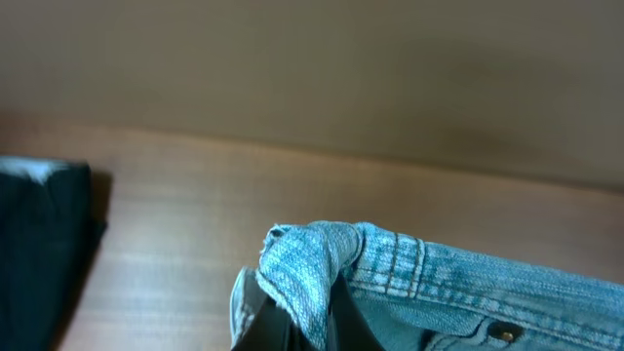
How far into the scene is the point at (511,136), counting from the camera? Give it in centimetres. 40.3 centimetres.
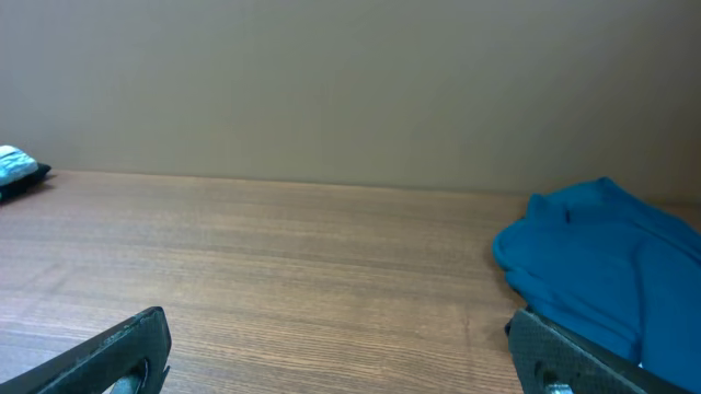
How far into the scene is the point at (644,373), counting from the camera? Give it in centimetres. 6.1 centimetres.
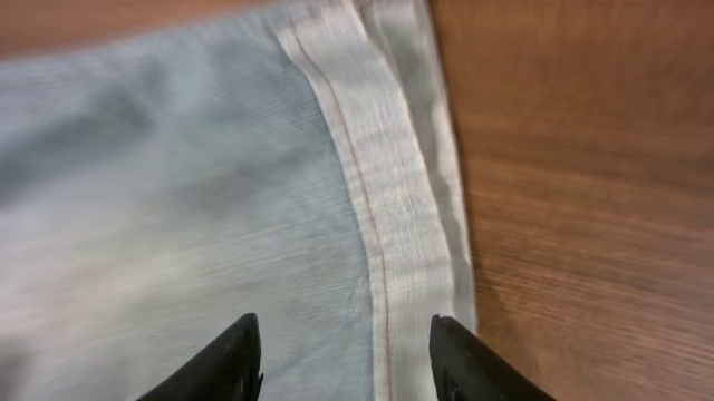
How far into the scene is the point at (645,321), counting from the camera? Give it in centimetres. 13.1 centimetres.
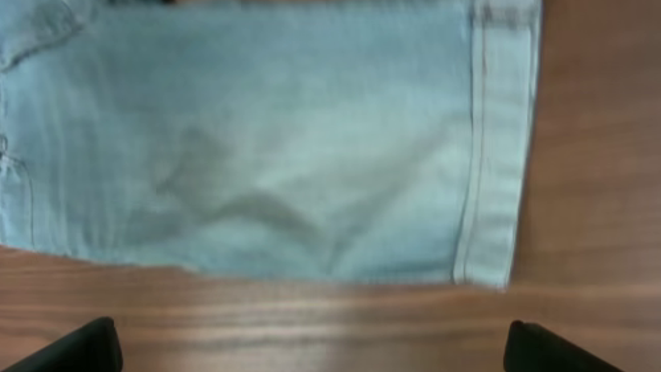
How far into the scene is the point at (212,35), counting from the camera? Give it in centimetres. 33.1 centimetres.
